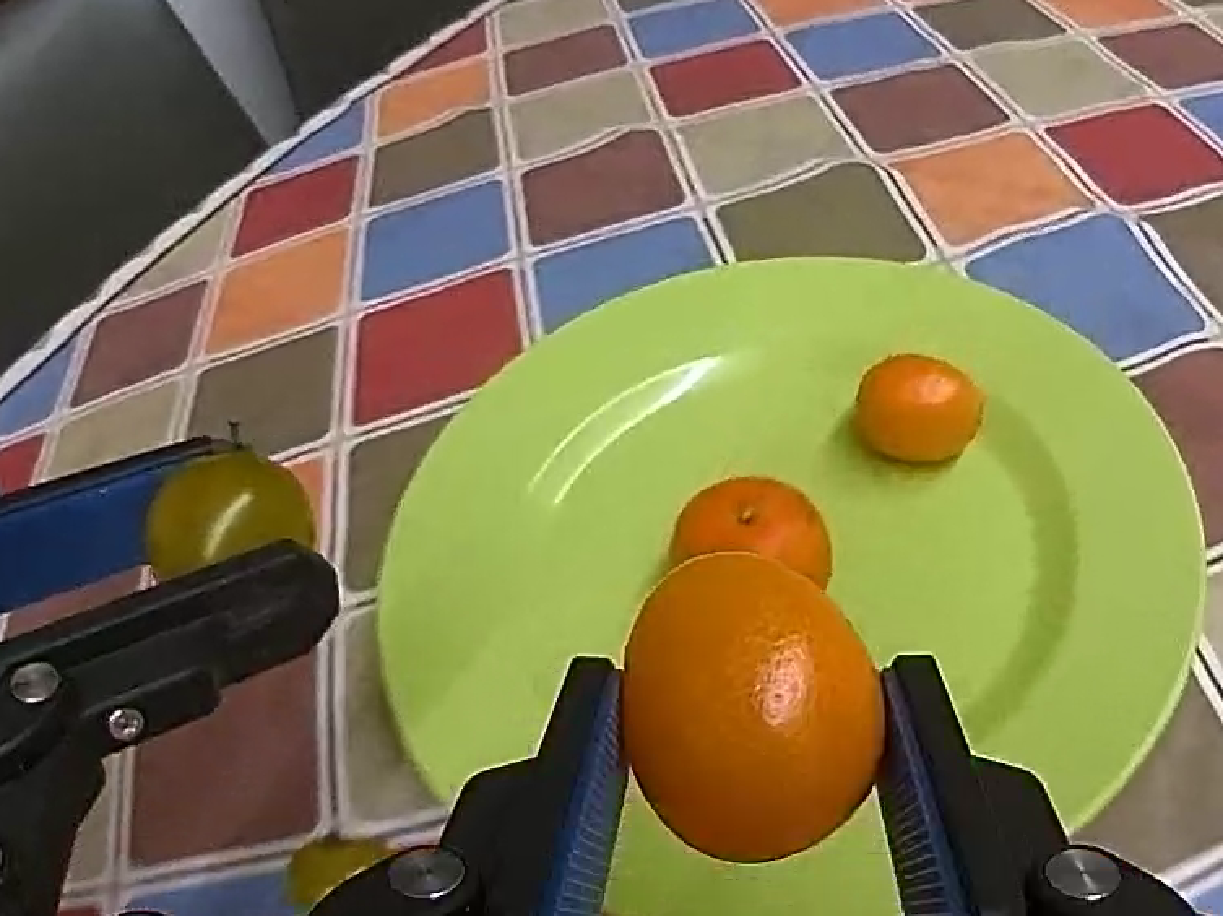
Suppose someone mistakenly exchanged the positions of the small greenish tomato @ (226, 501) and the small orange @ (920, 405). Would the small greenish tomato @ (226, 501) end up on the right or left of the small orange @ (920, 405) from this camera's view? right
When painting this scene from back to front, would the small orange @ (920, 405) be painted before the small greenish tomato @ (226, 501)? yes
To widen the gap between the small orange @ (920, 405) and the small greenish tomato @ (226, 501) by moving only the small greenish tomato @ (226, 501), should it be shoved right or left in the image? left
